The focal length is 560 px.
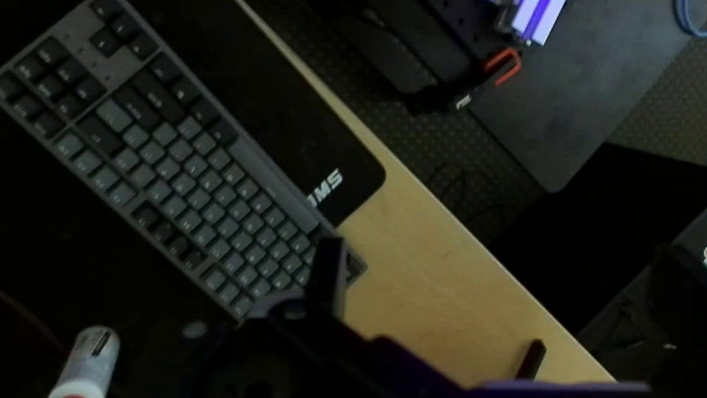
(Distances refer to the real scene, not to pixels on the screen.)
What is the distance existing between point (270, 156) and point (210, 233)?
95 mm

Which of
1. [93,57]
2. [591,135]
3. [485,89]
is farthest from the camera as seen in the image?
[591,135]

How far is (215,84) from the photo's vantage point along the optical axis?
54.2 centimetres

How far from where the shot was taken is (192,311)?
585mm

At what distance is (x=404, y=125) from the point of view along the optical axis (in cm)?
142.4

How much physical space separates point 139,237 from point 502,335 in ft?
1.412

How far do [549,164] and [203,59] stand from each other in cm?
41.5

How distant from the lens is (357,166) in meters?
0.588

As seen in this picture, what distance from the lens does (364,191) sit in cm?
59.7

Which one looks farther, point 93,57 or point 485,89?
point 485,89

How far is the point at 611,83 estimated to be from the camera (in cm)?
66.9

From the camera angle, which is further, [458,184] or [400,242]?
[458,184]

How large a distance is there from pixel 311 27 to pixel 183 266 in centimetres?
89.8

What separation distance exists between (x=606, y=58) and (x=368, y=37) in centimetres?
74.6

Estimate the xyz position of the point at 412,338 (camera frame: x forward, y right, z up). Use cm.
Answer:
(65.6, 6.9, -16.4)

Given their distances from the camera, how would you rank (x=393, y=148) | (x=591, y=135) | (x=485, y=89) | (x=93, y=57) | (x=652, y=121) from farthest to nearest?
(x=652, y=121), (x=393, y=148), (x=591, y=135), (x=485, y=89), (x=93, y=57)

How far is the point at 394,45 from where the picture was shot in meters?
1.330

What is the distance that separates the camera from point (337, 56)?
1.349 m

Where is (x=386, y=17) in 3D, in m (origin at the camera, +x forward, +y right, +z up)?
(0.592, 0.035, 0.192)

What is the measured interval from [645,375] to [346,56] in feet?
3.271

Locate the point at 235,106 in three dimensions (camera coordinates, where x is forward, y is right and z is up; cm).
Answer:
(55.0, -11.3, 8.9)

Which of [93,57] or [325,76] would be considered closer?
[93,57]

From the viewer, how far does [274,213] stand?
55.9 centimetres
